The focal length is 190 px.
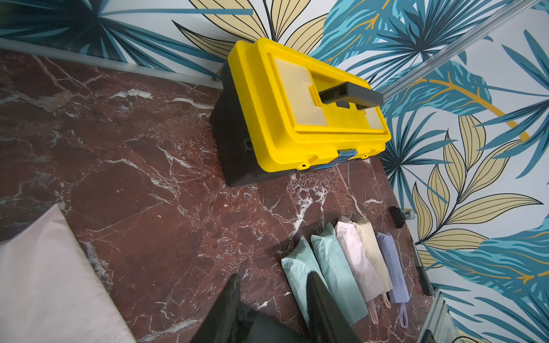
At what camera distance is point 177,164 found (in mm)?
313

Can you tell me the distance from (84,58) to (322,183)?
515 millimetres

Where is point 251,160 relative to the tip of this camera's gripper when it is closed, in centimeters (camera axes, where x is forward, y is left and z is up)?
(15.6, 3.0, 6.3)

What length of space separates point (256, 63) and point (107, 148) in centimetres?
23.1

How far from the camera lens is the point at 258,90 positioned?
242 mm

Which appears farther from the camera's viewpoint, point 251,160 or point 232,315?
point 251,160

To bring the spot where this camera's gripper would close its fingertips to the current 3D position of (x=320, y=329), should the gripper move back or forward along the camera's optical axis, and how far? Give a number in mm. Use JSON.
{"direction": "back", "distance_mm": 24}

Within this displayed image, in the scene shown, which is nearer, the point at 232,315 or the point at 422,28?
the point at 232,315

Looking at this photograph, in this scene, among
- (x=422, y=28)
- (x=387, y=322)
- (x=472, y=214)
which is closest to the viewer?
(x=387, y=322)

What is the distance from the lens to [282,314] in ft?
1.091

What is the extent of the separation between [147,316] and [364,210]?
0.579 m

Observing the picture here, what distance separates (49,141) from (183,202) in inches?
6.56

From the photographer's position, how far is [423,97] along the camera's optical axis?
28.49 inches

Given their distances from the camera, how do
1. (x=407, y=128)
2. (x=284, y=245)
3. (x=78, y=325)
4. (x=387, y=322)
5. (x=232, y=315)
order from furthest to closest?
(x=407, y=128) > (x=387, y=322) > (x=284, y=245) > (x=78, y=325) > (x=232, y=315)

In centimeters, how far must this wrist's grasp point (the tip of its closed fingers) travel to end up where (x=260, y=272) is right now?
26.7

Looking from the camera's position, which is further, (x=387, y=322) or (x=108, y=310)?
(x=387, y=322)

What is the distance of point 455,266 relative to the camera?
69.8 centimetres

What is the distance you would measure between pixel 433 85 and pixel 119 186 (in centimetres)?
95.8

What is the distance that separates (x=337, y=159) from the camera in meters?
0.341

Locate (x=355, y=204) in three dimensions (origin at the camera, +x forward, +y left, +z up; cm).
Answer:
(58.9, -25.1, -9.8)

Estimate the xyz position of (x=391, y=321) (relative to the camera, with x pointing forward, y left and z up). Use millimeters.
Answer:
(507, -312, -374)

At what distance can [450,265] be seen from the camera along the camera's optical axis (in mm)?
708

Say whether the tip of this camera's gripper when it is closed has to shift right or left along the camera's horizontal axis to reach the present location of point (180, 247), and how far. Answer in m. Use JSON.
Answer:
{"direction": "left", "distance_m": 0.135}

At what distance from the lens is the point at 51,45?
10.87 inches

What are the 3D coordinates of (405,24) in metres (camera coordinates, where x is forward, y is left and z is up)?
(0.492, -0.338, 0.352)

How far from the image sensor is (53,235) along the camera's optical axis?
7.78 inches

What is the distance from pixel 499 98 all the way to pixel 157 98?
92.7 cm
